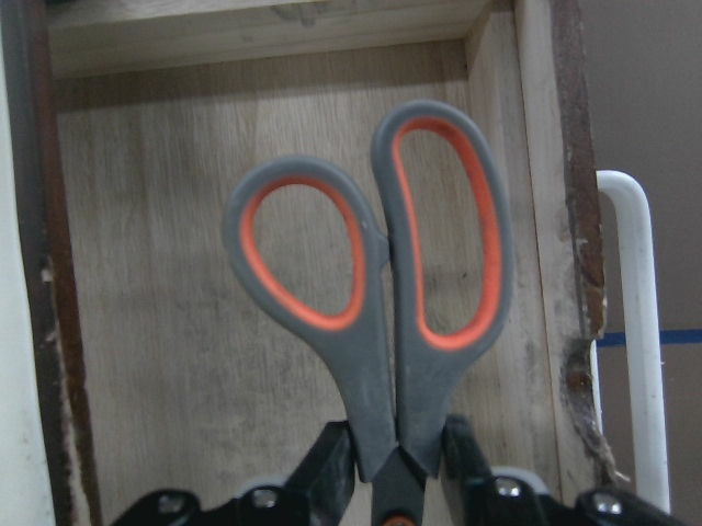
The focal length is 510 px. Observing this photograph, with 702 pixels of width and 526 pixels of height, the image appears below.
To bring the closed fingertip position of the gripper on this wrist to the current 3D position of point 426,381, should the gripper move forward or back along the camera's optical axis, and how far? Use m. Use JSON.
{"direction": "back", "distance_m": 0.018}

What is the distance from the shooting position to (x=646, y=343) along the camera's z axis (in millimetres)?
210

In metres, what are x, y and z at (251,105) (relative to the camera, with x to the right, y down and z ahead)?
(-0.046, -0.072, 0.230)

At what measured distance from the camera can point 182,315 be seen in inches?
9.22

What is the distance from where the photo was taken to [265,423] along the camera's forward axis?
0.778 feet

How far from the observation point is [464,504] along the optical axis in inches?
4.72

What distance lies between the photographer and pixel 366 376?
5.60 inches

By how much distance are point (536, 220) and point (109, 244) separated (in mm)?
187

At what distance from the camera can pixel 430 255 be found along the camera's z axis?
0.778 feet

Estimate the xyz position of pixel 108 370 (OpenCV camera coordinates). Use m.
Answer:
(-0.113, 0.049, 0.234)

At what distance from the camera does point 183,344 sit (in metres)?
0.234

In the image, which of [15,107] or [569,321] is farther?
[569,321]

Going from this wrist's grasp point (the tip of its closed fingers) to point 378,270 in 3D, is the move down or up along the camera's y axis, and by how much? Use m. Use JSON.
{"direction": "up", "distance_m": 0.056}

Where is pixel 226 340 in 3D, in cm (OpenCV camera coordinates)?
(-5.8, 3.5, 23.5)

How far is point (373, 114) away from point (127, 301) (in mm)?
141

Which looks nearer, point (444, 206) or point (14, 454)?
point (14, 454)

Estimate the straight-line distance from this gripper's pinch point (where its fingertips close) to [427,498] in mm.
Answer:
99

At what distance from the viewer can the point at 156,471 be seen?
0.776 feet

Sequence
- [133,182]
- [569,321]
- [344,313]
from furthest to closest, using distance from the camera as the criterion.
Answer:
[133,182] → [569,321] → [344,313]

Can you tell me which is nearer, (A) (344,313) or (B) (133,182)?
(A) (344,313)

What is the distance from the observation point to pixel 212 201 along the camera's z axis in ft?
0.762

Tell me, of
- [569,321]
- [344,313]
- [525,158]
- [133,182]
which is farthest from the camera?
[133,182]

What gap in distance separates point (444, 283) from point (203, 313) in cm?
11.3

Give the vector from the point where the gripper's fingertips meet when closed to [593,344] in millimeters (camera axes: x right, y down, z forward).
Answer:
(79, -27, 32)

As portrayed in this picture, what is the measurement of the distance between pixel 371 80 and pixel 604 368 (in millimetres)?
260

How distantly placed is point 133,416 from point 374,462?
0.462 ft

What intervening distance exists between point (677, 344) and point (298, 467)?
0.327 m
